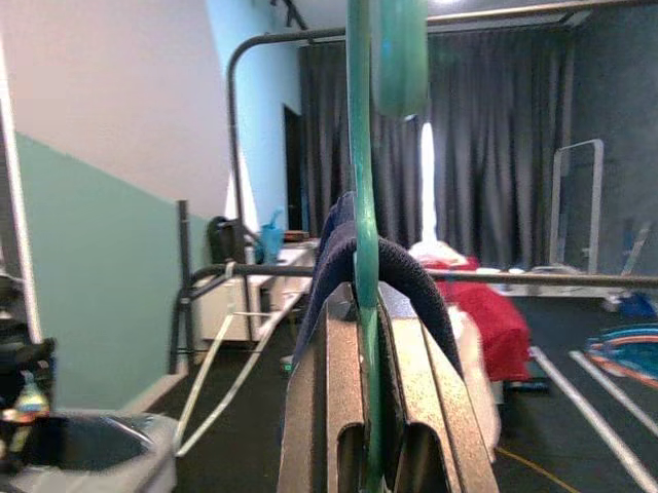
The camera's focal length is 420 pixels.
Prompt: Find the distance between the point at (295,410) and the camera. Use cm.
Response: 6.8cm from the camera.

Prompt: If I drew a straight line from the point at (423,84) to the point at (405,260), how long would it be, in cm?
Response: Looks like 4.6cm.

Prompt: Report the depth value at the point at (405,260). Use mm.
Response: That's 111mm.

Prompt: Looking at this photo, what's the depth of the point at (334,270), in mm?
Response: 103mm, roughly.

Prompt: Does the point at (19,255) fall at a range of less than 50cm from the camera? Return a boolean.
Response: False

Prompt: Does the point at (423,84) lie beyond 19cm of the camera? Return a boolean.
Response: False

